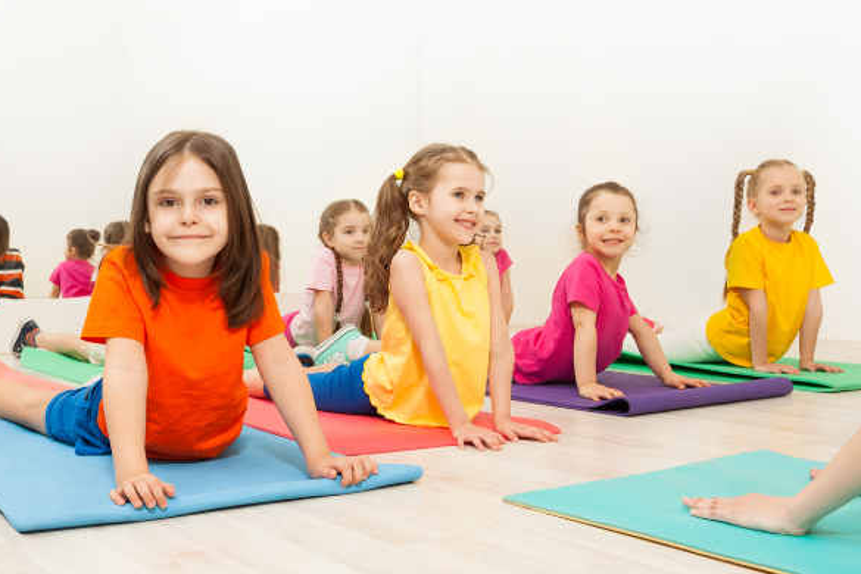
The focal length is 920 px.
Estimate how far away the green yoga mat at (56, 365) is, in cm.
398.6
